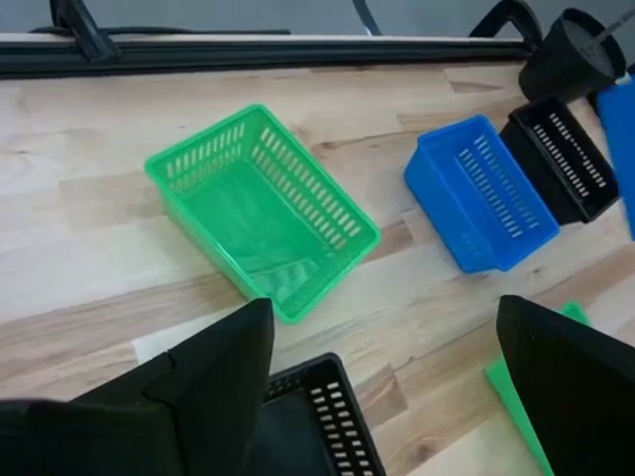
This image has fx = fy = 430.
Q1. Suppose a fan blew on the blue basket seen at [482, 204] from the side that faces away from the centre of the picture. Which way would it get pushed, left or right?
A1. Left.

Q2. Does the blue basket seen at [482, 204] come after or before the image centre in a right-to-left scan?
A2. Before.

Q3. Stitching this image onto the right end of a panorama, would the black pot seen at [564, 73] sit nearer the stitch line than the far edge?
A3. No.

